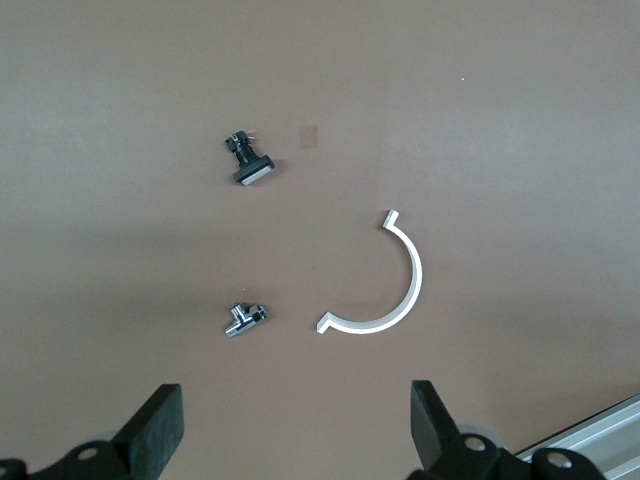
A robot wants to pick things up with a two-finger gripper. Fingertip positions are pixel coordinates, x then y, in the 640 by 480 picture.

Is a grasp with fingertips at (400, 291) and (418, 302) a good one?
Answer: Yes

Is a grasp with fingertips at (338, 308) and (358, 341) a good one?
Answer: No

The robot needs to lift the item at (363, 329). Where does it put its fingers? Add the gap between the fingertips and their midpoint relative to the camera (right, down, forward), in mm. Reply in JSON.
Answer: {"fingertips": [[397, 295], [416, 307]], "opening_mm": 32, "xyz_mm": [116, 80, 540]}

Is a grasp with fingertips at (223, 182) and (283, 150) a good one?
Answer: Yes

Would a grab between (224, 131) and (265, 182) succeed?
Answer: Yes

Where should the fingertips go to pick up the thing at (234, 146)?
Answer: [[228, 173], [270, 148]]

